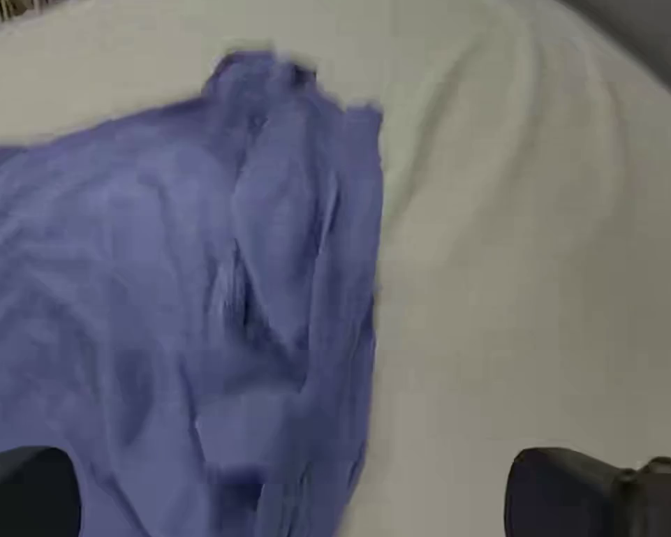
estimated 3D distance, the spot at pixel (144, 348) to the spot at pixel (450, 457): 19 cm.
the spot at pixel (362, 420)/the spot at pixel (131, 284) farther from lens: The spot at pixel (131, 284).
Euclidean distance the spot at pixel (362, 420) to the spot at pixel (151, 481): 12 cm.
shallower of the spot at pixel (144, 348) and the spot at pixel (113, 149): The spot at pixel (144, 348).
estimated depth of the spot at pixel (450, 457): 19 cm.
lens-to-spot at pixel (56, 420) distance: 20 cm.
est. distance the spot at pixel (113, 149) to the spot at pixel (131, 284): 19 cm.
